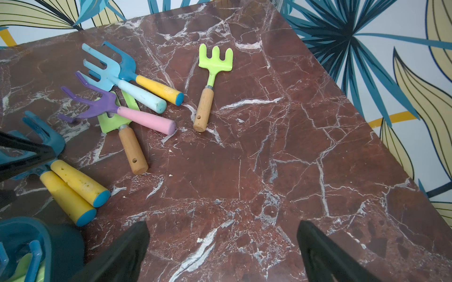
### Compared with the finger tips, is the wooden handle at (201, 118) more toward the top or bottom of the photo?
The wooden handle at (201, 118) is closer to the top edge than the finger tips.

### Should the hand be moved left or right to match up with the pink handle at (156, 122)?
Going by the photo, left.

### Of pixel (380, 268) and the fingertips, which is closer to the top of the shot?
The fingertips are nearer the top of the shot than pixel (380, 268).

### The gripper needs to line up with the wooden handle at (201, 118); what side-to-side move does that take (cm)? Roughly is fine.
Maybe 4cm left.

